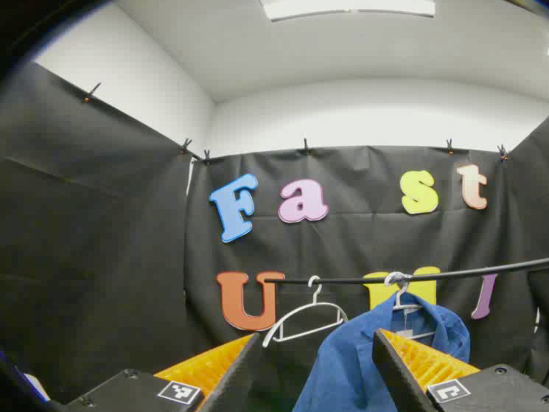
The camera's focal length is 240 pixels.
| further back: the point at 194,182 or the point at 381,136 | The point at 381,136 |
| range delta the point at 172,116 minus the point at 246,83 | -35 cm |
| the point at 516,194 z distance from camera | 69 cm |
